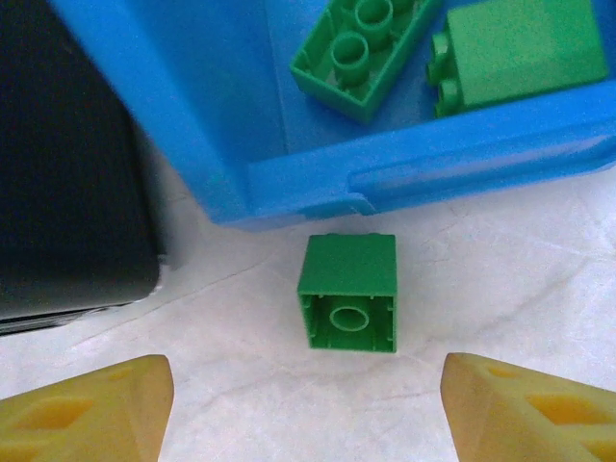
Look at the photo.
> If you compare how far the green lego located at (347, 289) and the blue tray located at (266, 144) are from the gripper's fingertips, which one is closer?
green lego
> The green brick located at (349, 63) is the goal: which vertical direction on screen gets the green lego located at (347, 289) there?
up
> In this photo, is the green brick located at (349, 63) on the left or the right side of the gripper?
right
